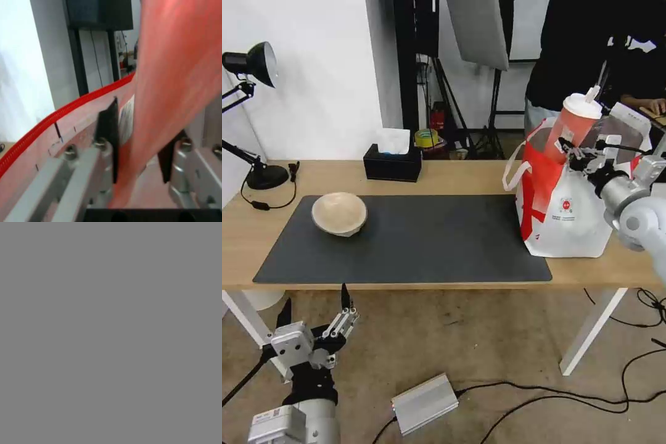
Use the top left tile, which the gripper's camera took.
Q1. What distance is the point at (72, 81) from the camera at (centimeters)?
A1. Roughly 88.6 cm.

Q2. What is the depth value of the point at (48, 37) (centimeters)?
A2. 74.7 cm from the camera.

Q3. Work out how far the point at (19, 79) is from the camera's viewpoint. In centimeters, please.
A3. 81.7 cm from the camera.

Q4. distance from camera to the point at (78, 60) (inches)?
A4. The camera is 31.1 in from the point at (78, 60).

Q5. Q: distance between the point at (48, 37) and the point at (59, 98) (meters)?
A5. Close to 0.233 m.

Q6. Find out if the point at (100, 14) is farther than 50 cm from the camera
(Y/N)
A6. Y

